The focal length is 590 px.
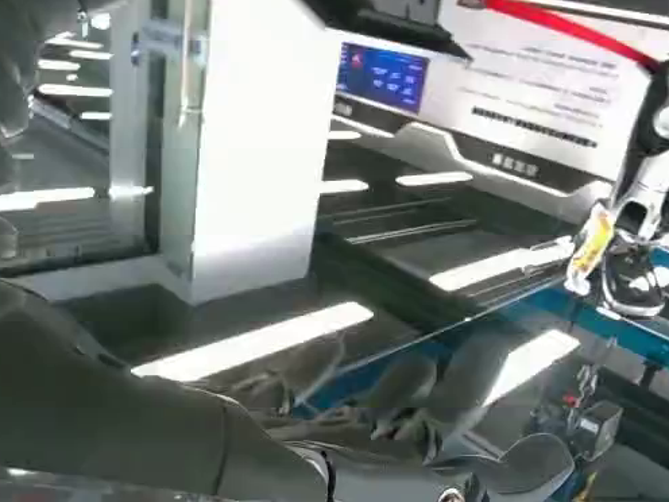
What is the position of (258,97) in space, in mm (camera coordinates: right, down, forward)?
(-424, -880, 3512)

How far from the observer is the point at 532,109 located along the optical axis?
759.6cm

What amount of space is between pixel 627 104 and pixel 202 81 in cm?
550.7

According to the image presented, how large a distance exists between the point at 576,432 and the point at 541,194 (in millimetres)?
6147

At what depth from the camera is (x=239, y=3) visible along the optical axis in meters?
3.22

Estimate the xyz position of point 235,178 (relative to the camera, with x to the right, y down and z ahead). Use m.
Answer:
(-0.572, -0.424, 3.606)

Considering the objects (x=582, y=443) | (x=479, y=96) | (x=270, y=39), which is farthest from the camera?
(x=479, y=96)

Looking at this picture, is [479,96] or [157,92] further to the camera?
[479,96]

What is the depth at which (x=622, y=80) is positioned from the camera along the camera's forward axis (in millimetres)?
6730

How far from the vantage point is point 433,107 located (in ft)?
28.47

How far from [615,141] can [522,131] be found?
1275 millimetres

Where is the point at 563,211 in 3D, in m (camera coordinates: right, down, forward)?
(3.026, -0.533, 7.450)

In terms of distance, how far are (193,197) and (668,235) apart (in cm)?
261.1

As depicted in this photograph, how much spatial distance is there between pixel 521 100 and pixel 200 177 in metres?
5.58

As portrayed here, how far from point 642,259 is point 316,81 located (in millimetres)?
2535

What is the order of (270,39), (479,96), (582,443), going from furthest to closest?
1. (479,96)
2. (270,39)
3. (582,443)

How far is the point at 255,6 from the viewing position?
10.780 feet

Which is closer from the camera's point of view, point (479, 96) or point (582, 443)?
point (582, 443)

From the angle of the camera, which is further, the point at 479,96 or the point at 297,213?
the point at 479,96

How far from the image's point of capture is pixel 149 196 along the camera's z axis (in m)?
3.97

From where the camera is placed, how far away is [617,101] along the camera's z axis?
680.7 cm

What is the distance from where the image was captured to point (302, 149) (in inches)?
153.91

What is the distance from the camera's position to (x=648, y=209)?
4.991 feet
